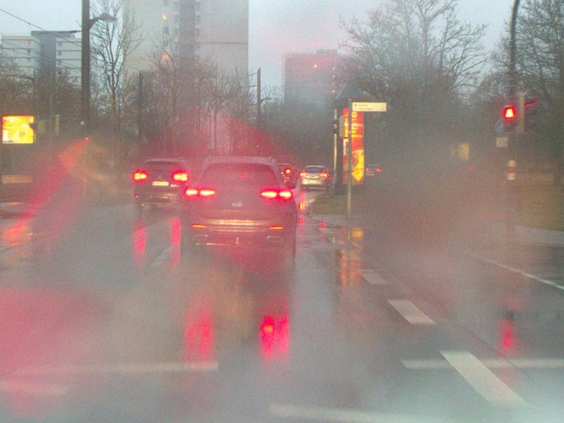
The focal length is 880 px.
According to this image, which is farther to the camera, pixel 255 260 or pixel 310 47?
pixel 310 47

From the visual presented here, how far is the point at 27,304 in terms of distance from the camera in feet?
31.3

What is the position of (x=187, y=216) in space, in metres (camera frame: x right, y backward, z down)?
(-1.39, -12.94, 0.07)

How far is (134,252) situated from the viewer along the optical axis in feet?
42.5

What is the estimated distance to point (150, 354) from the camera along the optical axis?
12.7 metres

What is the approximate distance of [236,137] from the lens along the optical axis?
1296 cm

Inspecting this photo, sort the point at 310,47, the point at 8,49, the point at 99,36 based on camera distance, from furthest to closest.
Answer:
1. the point at 8,49
2. the point at 99,36
3. the point at 310,47

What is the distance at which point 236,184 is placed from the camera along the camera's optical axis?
12991mm

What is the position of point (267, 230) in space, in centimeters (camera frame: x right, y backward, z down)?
(-22, -1303, 27)

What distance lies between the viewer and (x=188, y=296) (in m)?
12.8

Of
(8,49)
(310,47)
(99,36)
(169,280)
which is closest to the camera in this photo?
(169,280)

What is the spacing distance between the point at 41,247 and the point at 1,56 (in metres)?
22.1

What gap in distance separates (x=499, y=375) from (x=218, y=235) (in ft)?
22.6

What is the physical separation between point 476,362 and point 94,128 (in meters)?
25.0

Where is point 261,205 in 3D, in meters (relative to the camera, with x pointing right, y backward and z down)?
(-0.31, -13.09, -0.09)

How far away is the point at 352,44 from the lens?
26.2m

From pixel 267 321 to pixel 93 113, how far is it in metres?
19.3

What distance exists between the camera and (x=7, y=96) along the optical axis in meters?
46.2

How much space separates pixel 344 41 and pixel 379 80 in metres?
1.52

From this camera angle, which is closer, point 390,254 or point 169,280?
point 169,280

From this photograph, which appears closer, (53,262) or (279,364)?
(279,364)

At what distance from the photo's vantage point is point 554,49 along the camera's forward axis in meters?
45.8

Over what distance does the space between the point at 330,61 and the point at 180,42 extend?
67.8 feet
